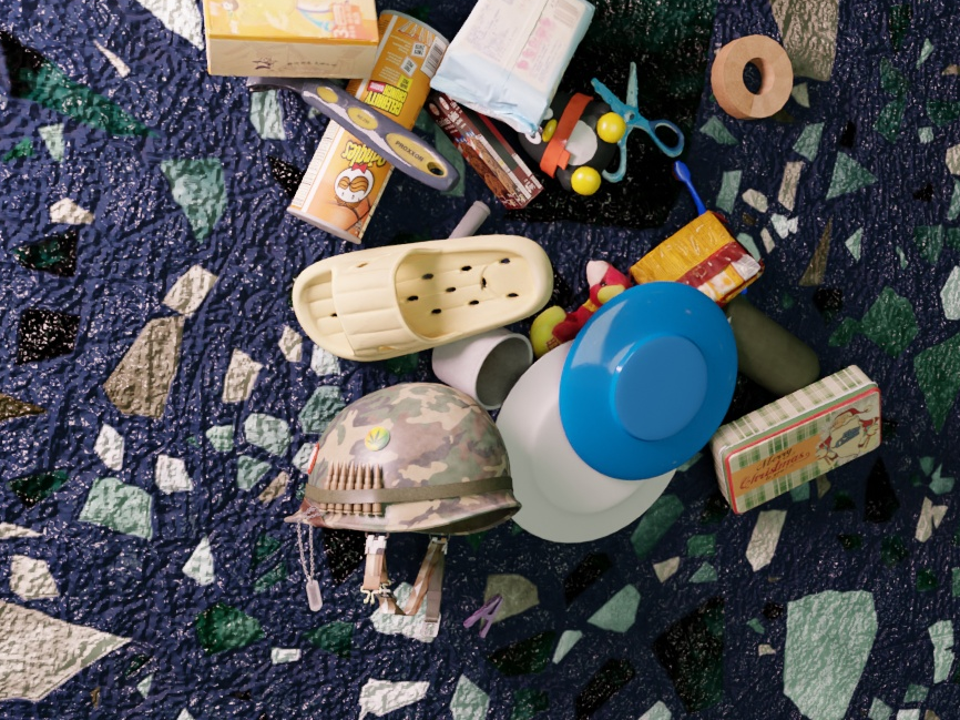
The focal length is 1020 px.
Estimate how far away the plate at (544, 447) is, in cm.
110.0
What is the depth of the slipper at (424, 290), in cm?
97.8
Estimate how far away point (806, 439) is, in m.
1.169
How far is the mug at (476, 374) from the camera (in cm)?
105.8
